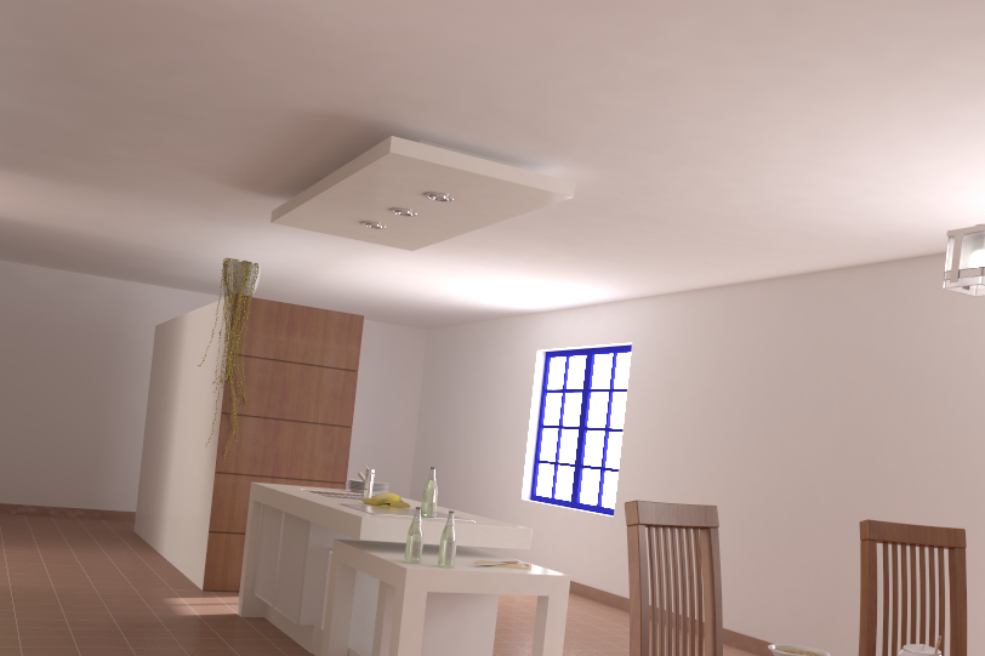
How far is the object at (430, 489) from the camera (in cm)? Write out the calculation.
Edge pixels: (432, 466), (429, 517)
Actual size ≈ 23.8 cm
Size in the image = √((432 − 429)² + (517 − 466)²) = 51 px
Focal length ≈ 1080 px
Depth = focal length × actual size / size in the image = 1080 × 23.8 / 51 = 504.0 cm
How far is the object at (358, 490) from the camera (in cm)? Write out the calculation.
Edge pixels: (347, 489), (389, 485)
Actual size ≈ 25.8 cm
Size in the image = √((389 − 347)² + (489 − 485)²) = 42 px
Depth = focal length × actual size / size in the image = 1080 × 25.8 / 42 = 663.4 cm
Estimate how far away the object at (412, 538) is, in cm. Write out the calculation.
Edge pixels: (418, 506), (412, 563)
Actual size ≈ 23.5 cm
Size in the image = √((418 − 412)² + (563 − 506)²) = 57 px
Depth = focal length × actual size / size in the image = 1080 × 23.5 / 57 = 445.3 cm
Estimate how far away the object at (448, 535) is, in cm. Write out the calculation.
Edge pixels: (451, 510), (445, 568)
Actual size ≈ 23.8 cm
Size in the image = √((451 − 445)² + (568 − 510)²) = 58 px
Depth = focal length × actual size / size in the image = 1080 × 23.8 / 58 = 443.2 cm
